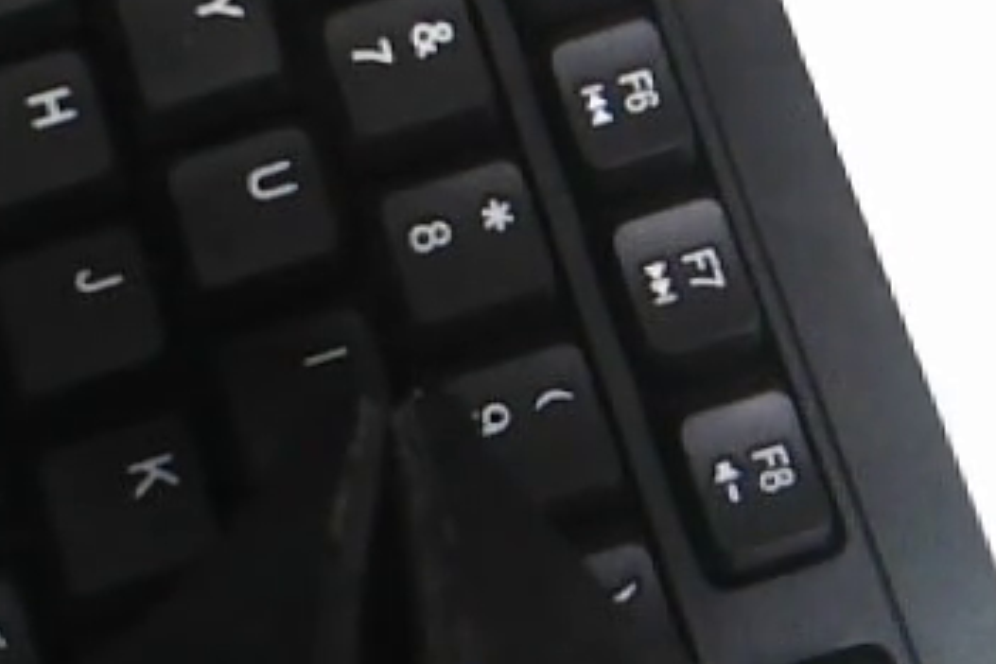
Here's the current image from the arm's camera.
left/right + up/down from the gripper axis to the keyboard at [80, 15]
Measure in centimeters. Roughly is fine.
You'd move 3 cm to the left and 4 cm up.
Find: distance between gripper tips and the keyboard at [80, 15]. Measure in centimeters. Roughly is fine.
Close to 6 cm.
